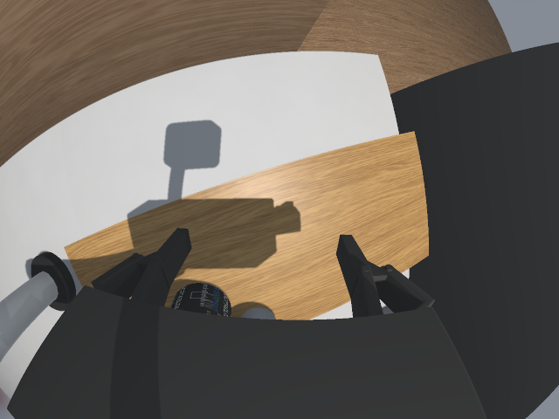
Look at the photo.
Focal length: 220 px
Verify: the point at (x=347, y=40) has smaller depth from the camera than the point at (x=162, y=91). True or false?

False.

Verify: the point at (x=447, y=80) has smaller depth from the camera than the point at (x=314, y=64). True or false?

False.

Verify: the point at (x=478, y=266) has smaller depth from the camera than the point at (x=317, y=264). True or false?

False.

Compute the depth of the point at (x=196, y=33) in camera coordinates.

Roughly 33.0 centimetres.

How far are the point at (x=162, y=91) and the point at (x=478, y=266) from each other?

Roughly 69.5 centimetres.

